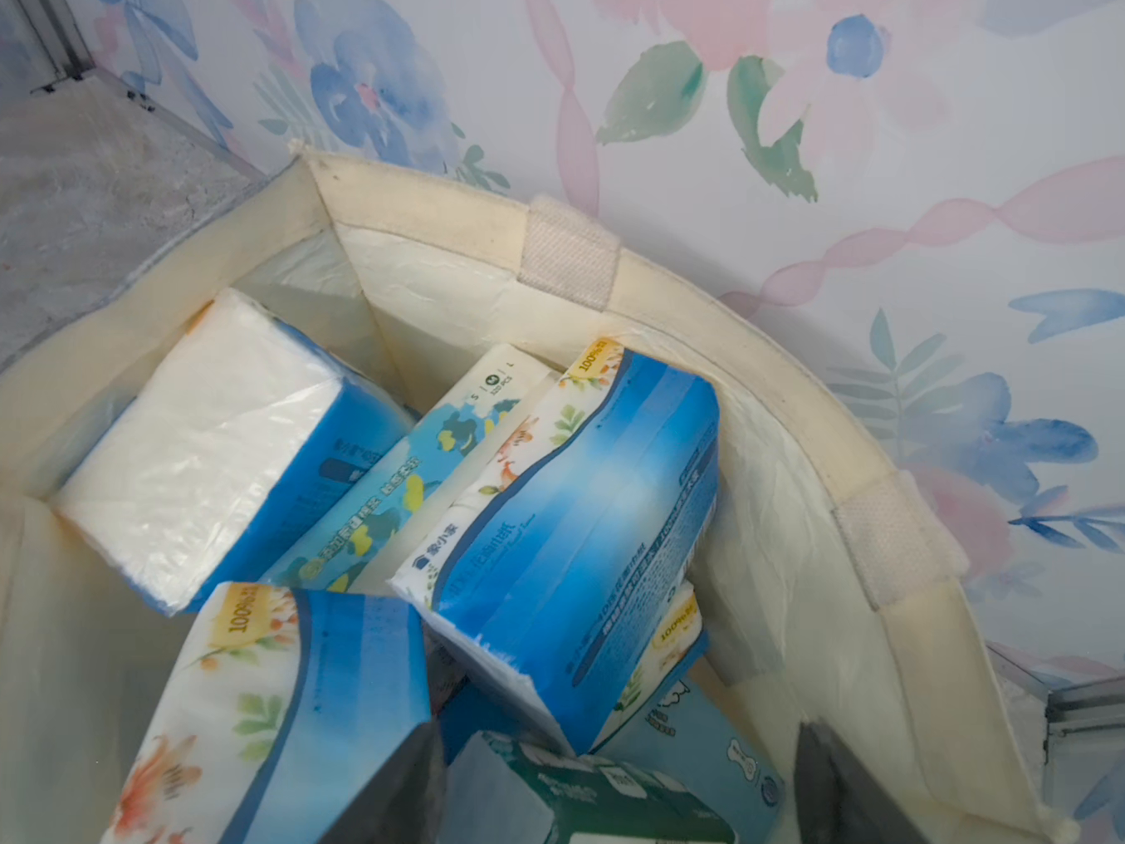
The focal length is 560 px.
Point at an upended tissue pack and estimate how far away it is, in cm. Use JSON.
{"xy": [542, 576], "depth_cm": 18.5}
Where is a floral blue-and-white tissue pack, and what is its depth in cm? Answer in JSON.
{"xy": [293, 700], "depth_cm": 14.5}
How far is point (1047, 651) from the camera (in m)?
0.527
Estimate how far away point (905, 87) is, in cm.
29.9
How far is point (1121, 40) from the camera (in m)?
0.251
